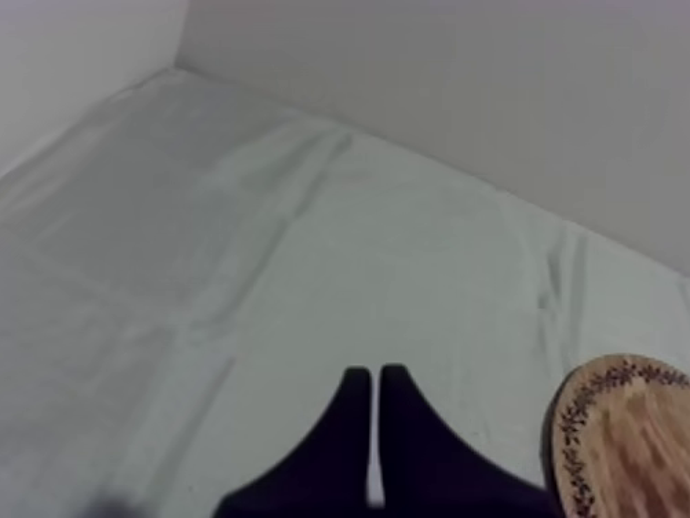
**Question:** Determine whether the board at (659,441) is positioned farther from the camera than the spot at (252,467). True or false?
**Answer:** True.

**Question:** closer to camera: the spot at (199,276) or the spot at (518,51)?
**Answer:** The spot at (199,276).

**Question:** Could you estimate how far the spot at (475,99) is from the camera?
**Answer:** 0.632 m.

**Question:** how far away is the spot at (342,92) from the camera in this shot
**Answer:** 0.661 m.

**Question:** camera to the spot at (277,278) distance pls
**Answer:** 0.420 m.

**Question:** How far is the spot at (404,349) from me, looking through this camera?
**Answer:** 0.404 m.

